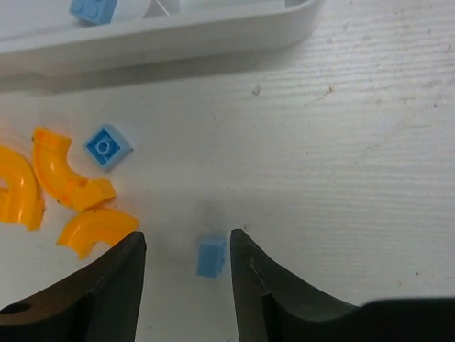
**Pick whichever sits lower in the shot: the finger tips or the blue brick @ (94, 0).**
the finger tips

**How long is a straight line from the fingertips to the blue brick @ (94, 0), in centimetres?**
11.4 centimetres

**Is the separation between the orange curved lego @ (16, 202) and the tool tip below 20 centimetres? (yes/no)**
yes

